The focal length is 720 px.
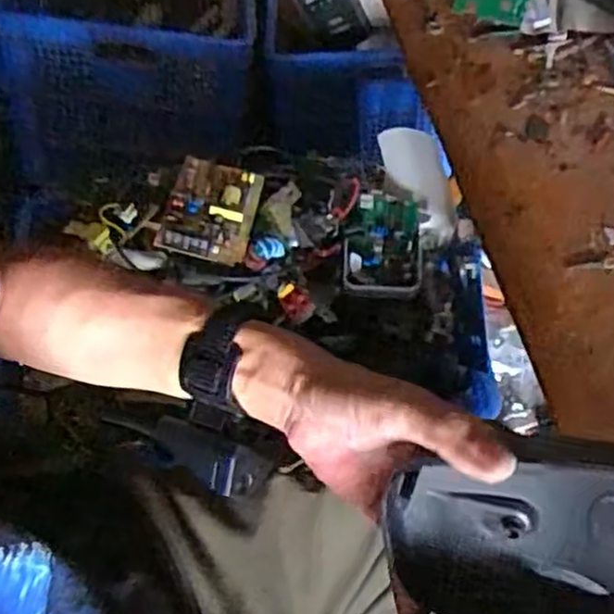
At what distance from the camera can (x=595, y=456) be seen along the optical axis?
0.913 ft

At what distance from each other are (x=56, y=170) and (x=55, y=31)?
0.309m

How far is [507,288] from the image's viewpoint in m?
0.524

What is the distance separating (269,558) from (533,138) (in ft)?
1.323

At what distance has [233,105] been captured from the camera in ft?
4.407

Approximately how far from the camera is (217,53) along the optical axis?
1288 mm

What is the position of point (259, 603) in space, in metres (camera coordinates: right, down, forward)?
(-0.036, 0.228, 0.550)

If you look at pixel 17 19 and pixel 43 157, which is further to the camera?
pixel 43 157

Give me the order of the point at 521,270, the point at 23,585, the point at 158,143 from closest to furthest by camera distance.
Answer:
the point at 23,585
the point at 521,270
the point at 158,143

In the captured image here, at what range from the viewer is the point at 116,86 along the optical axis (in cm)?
135.8

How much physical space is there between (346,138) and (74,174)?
57.1 centimetres

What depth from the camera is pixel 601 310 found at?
49.8 centimetres

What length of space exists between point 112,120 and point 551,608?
1293 mm

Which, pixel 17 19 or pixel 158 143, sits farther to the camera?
pixel 158 143

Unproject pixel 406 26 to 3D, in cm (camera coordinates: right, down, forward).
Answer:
(9.7, -27.4, 71.1)

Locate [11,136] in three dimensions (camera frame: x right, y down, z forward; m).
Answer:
(-0.595, -0.343, 1.479)

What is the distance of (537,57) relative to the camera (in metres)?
0.648

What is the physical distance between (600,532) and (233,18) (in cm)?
172.3

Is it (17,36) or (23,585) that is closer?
(23,585)

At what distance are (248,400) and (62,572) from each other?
14.6cm

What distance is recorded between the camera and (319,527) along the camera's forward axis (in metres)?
0.580

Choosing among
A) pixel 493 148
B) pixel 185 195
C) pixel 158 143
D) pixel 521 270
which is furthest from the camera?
pixel 158 143

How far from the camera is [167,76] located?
4.355 ft
